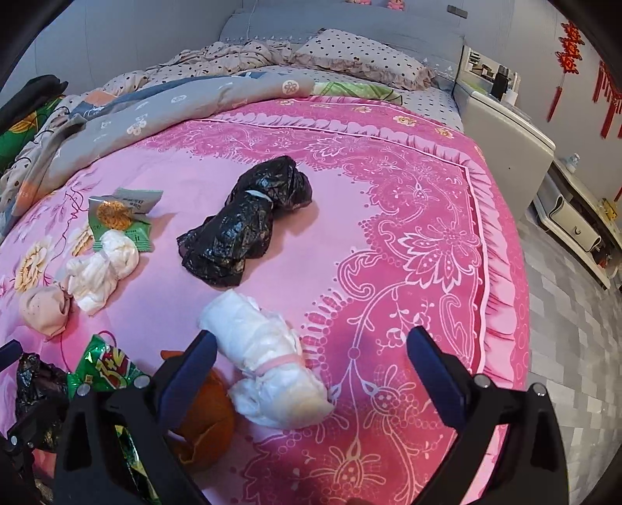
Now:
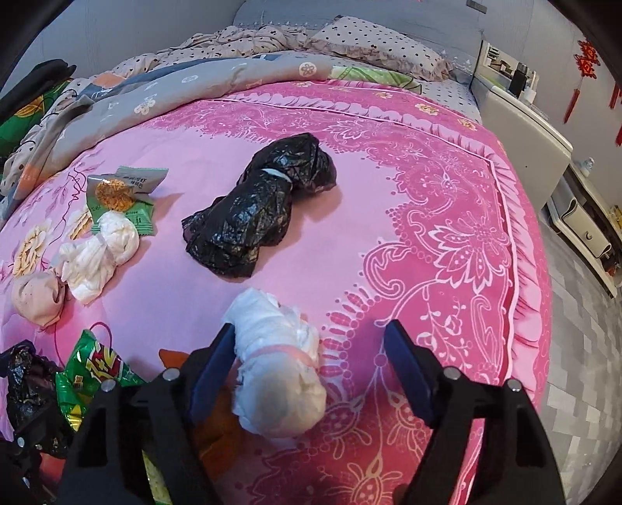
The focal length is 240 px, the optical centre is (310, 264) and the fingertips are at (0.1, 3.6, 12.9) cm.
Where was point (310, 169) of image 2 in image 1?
[288, 189]
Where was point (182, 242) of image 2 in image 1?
[178, 257]
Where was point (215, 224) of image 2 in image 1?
[206, 241]
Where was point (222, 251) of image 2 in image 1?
[213, 263]
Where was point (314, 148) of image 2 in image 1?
[291, 170]
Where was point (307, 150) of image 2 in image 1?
[284, 172]
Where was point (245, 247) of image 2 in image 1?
[232, 259]
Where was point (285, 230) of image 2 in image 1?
[268, 244]
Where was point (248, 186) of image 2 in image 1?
[234, 206]
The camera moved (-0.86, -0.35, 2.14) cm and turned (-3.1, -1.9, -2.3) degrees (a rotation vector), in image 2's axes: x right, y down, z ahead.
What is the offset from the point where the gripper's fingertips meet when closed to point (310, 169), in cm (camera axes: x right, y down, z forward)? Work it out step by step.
Same point in image 1: (288, 189)
Lens distortion: too large to triangulate
Depth ≈ 14.9 cm
Right of the camera ≈ 0.0 cm
Down from the camera ≈ -6.3 cm
From the fingertips = (right, down, depth) − fingertips = (0.0, -6.3, 14.9) − (0.1, 3.6, 12.9) = (-0.1, -9.9, 2.0) cm
If I closed now, would that point be between the fingertips? no
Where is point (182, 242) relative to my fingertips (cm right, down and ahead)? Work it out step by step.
Same point in image 1: (178, 257)
Lens distortion: too large to triangulate
Depth ≈ 16.6 cm
Right of the camera ≈ -9.9 cm
Down from the camera ≈ -1.8 cm
From the fingertips = (right, down, depth) − fingertips = (-9.9, -1.8, 16.6) − (0.1, 3.6, 12.9) = (-10.0, -5.4, 3.7) cm
If I closed now, would that point be between the fingertips? no
